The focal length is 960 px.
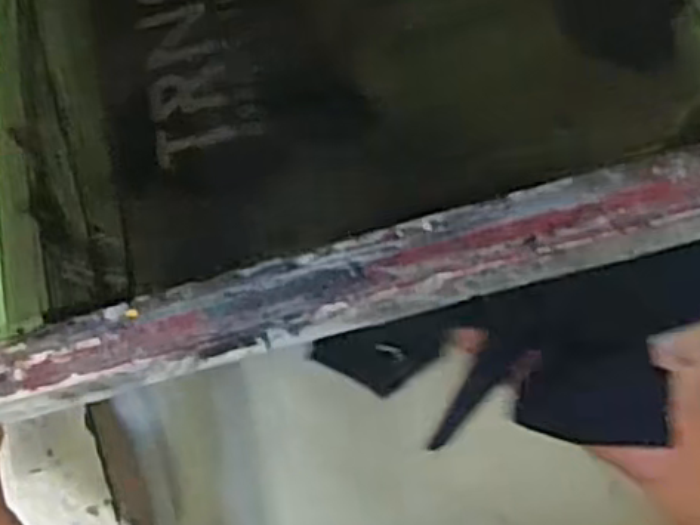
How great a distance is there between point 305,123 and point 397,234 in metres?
0.093

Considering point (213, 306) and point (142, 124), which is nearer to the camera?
point (213, 306)

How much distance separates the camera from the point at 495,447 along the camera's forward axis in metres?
0.575

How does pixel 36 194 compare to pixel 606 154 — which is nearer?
pixel 606 154

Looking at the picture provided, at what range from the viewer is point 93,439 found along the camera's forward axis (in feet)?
1.931

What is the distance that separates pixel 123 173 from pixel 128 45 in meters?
0.074

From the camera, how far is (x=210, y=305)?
0.400 meters

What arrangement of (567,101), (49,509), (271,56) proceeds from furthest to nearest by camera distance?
1. (49,509)
2. (271,56)
3. (567,101)

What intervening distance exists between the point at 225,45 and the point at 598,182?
208mm

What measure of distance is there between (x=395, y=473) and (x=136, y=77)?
0.933ft

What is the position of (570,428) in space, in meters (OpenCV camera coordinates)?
(0.096, 0.073, 0.415)

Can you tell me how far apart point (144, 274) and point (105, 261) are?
0.022 m

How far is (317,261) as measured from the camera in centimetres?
40.0

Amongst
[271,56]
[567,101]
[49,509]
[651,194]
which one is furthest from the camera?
[49,509]

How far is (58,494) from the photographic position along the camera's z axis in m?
0.587

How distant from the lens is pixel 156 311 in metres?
0.404

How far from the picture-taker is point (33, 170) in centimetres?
47.7

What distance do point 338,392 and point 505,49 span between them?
0.801 feet

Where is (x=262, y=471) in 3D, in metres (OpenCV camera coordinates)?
(-0.056, 0.133, 0.604)

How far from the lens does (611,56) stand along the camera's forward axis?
444 millimetres

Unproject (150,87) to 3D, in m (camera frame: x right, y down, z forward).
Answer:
(-0.101, -0.088, 0.485)

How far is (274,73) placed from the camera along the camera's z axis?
1.572 ft
